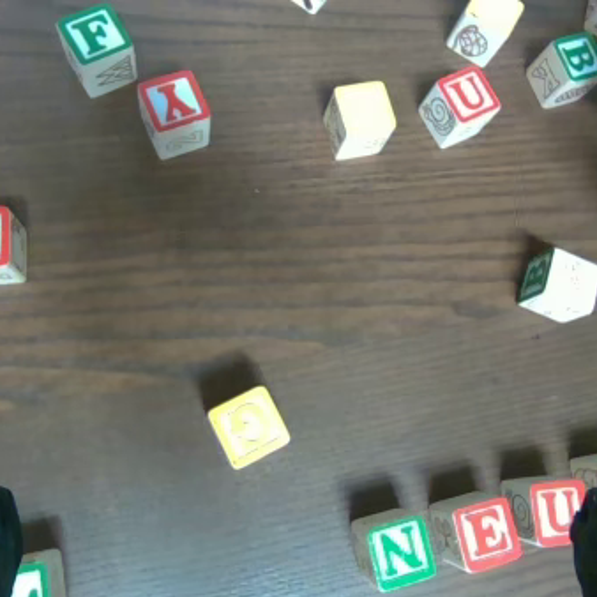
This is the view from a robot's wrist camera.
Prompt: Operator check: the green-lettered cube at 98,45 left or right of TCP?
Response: left

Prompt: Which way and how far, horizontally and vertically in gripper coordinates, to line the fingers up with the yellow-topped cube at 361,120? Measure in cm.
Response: 3.7 right; 3.1 up

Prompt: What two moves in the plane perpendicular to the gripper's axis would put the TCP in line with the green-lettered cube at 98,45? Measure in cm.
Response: 10.0 left; 6.9 up

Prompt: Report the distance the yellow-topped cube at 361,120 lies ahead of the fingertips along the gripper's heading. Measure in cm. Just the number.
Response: 25.4

